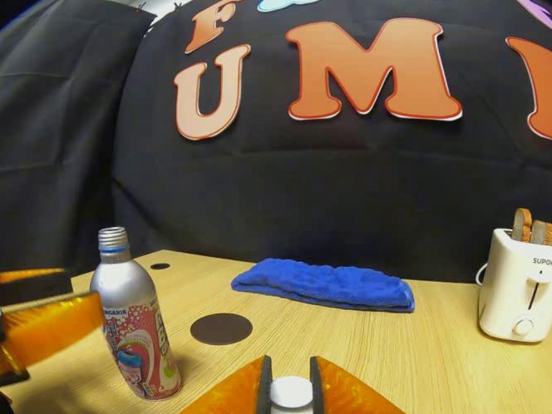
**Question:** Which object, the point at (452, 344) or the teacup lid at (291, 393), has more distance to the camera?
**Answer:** The point at (452, 344).

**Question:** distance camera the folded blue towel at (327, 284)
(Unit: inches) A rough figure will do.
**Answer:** 20 inches.

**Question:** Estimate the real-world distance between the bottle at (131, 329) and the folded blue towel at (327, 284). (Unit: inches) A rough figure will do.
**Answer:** 16 inches.

